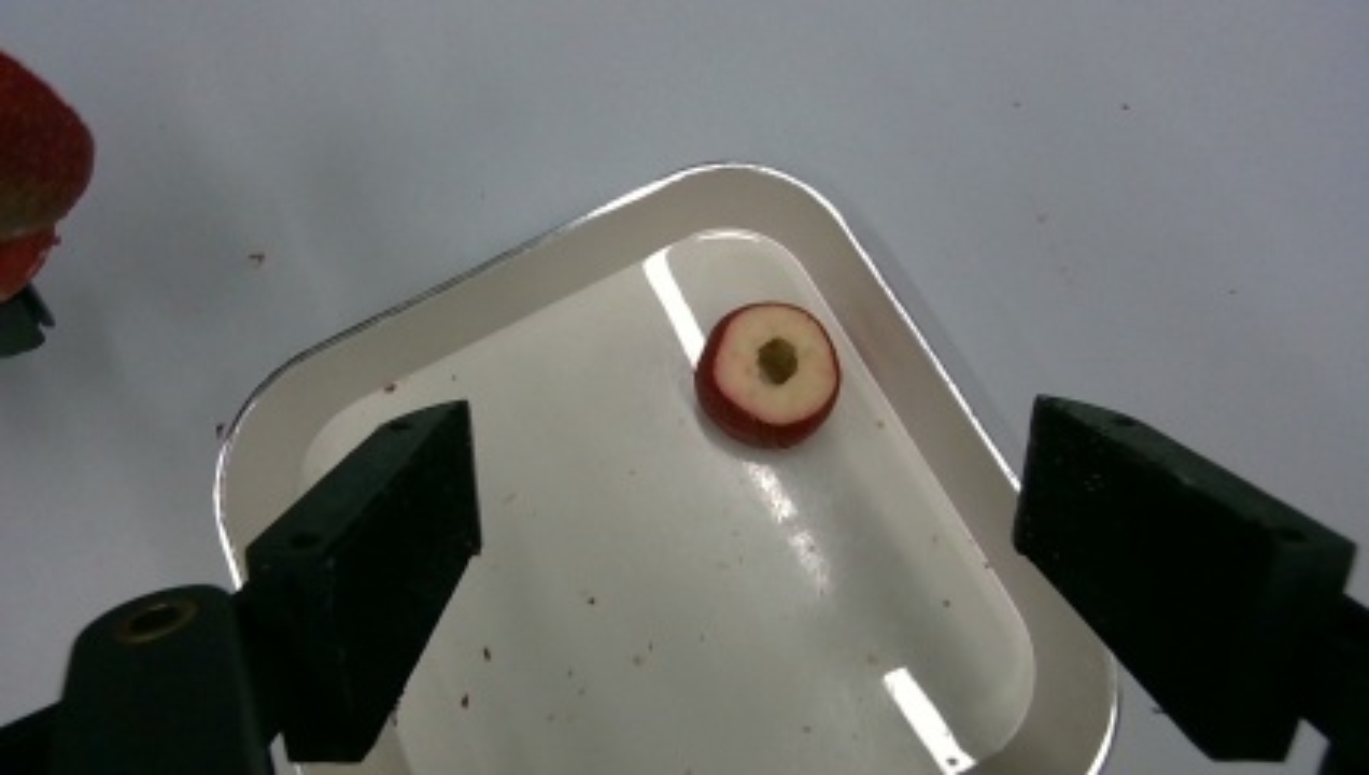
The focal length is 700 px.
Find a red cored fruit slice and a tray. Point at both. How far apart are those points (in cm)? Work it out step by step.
Red cored fruit slice: pixel (766, 372), depth ≈ 14.7 cm
Tray: pixel (737, 608), depth ≈ 15.1 cm
Difference in the image plane ≈ 5.1 cm
Depth difference = 15.1 - 14.7 = 0.4 cm
Total distance = √(difference in the image plane² + depth difference²) = √(5.1² + 0.4²) = 5.1 cm
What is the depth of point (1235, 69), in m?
0.186
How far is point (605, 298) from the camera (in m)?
0.173
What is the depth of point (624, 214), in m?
0.165
